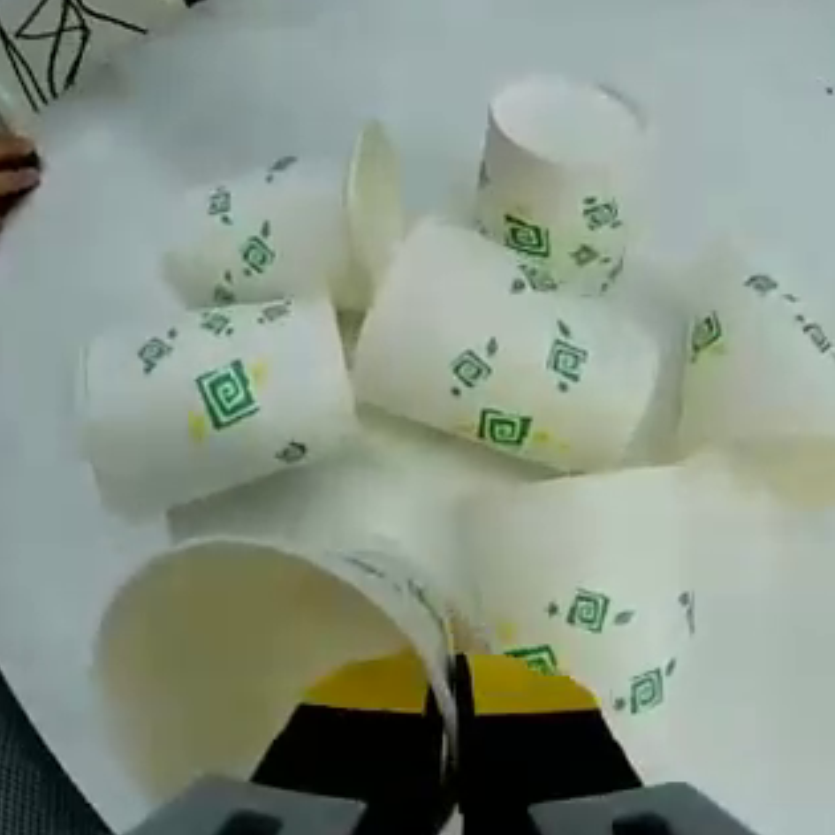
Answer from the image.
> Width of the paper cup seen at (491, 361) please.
5 centimetres
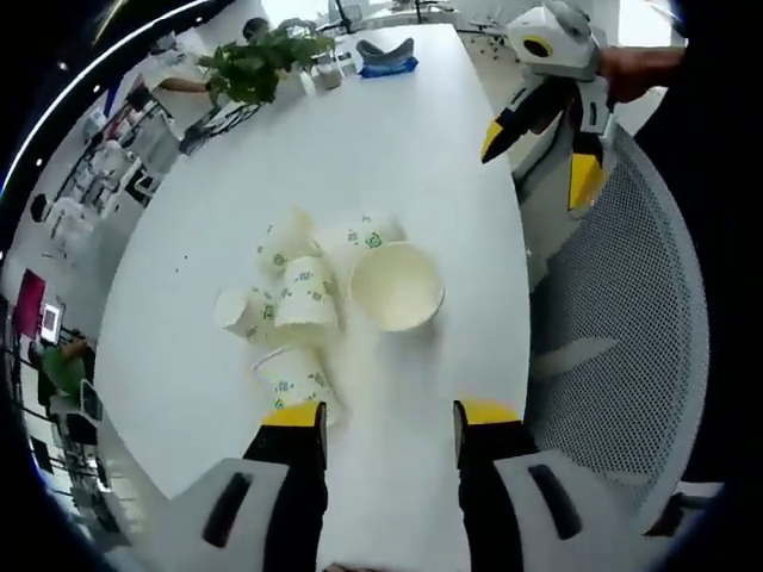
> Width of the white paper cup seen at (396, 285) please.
7 centimetres
